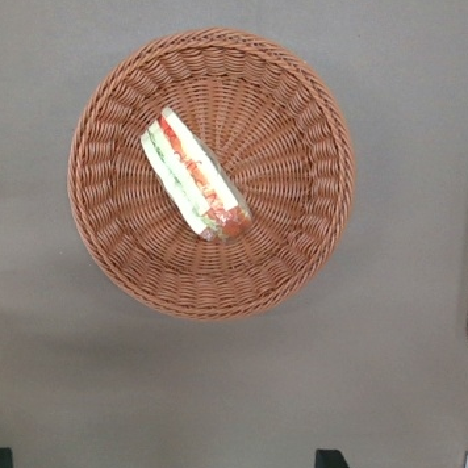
Query: Would someone who claims the basket near (111, 234) lies right of the image centre be mistaken?
Result: yes
Query: Lit by the same flash from equal distance, which of the basket near (111, 234) or the sandwich near (195, 175) would block more of the light?
Result: the basket
Query: Would turning the camera right reduce the error in centring the basket near (111, 234)?
Result: no
